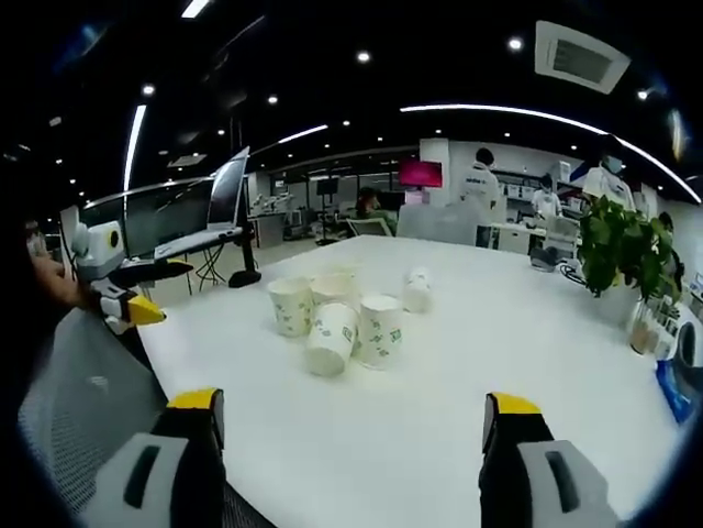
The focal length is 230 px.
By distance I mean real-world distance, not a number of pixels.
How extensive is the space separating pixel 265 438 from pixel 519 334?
36.3 cm

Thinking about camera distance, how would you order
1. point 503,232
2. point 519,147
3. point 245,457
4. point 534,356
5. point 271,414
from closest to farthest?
point 245,457 < point 271,414 < point 534,356 < point 503,232 < point 519,147

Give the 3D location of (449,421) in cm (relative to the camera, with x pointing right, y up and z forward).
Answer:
(9.5, -14.4, 17.7)

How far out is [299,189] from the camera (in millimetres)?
4849

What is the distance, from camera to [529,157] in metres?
3.225

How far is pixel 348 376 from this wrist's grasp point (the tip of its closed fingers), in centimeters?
13.6

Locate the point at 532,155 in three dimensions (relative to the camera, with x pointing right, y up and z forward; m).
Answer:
(3.705, 2.433, 3.186)

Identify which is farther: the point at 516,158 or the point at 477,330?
the point at 516,158

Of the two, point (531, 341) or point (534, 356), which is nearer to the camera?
point (534, 356)

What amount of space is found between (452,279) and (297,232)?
4.361 meters

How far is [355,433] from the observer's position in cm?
17.7

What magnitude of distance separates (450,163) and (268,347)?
4.961m

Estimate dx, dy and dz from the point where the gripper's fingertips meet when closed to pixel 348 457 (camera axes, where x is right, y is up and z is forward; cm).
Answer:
(-1.4, -10.2, 2.6)

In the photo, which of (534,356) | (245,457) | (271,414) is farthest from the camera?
(534,356)

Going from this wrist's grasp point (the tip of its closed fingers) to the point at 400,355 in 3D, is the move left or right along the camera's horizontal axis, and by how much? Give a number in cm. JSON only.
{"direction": "right", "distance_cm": 5.0}

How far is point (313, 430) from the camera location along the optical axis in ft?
0.590

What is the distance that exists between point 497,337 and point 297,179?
5261mm

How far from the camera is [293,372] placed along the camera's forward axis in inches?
9.98

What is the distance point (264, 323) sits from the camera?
1.135 ft

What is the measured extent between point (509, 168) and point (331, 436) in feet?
16.912

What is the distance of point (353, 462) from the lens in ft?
0.485

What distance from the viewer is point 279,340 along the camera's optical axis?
310 mm

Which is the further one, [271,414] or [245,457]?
[271,414]

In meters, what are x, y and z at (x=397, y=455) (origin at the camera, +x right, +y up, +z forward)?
(0.039, -0.156, 0.151)

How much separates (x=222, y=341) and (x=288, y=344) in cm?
10.9

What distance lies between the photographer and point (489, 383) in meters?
0.211

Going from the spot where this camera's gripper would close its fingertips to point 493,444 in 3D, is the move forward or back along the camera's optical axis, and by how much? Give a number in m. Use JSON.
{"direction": "back", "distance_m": 0.074}
